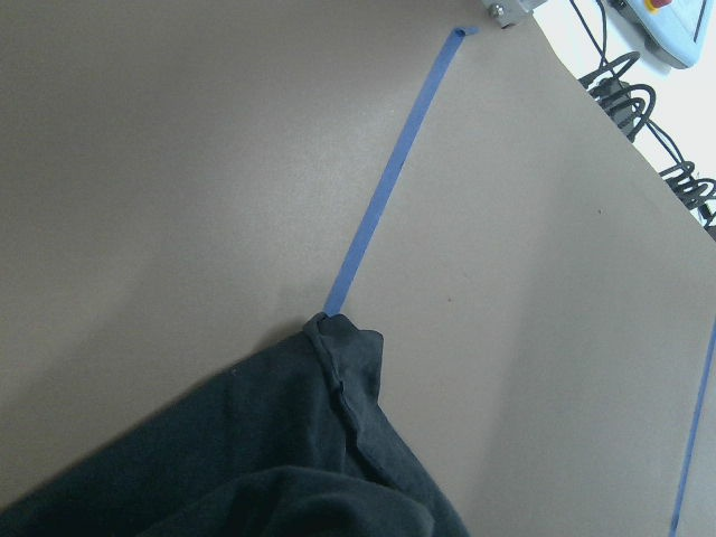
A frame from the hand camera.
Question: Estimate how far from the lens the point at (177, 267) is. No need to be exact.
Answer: Maybe 9 in.

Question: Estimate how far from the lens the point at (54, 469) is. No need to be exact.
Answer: Maybe 8 in.

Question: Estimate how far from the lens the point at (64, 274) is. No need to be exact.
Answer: Maybe 8 in.

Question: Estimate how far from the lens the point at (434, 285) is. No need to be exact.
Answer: Maybe 13 in.

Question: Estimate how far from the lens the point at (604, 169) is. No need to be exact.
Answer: Maybe 17 in.

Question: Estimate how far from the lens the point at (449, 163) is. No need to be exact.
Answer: Maybe 13 in.

